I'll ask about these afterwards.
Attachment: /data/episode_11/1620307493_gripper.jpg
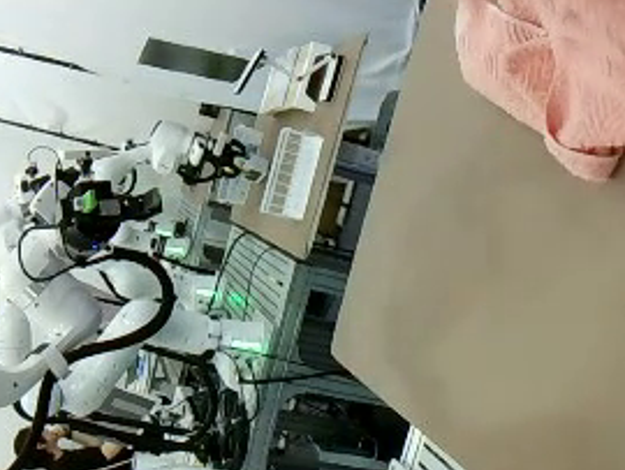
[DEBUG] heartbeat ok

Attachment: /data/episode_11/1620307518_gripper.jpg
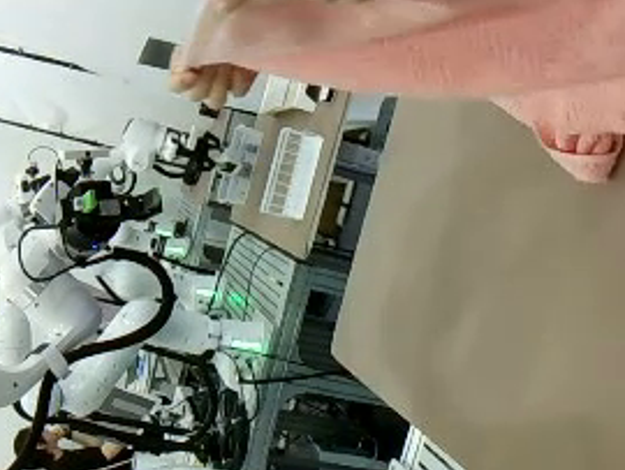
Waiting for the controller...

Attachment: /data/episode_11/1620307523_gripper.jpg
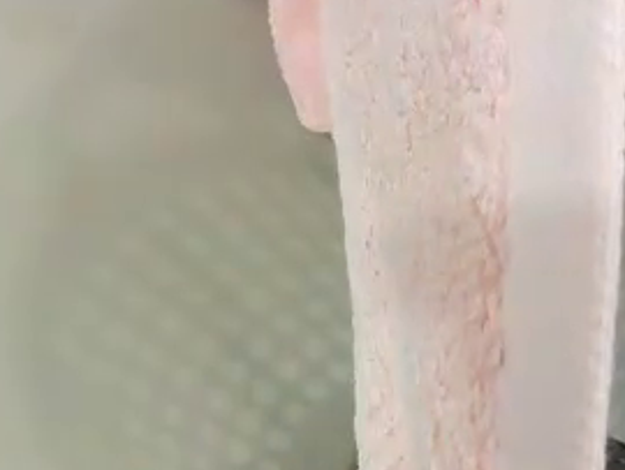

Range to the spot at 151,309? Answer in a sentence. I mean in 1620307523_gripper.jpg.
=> The depth is 0.488 meters.
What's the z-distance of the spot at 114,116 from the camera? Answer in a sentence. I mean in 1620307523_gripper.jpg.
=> The camera is 0.469 meters from the spot at 114,116.
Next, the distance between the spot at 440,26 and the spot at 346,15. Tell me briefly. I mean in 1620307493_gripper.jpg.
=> Estimated: 3.261 meters.
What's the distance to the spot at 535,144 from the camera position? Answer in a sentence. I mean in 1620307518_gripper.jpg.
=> It's about 0.838 meters away.
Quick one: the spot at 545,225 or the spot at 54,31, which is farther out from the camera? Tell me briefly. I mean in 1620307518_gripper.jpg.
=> The spot at 54,31, I'd say.
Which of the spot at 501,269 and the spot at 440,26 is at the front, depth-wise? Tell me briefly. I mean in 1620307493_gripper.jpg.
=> The spot at 501,269, by the look of it.
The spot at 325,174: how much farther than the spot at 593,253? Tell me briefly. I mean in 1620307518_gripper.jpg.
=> 1.446 meters more distance.
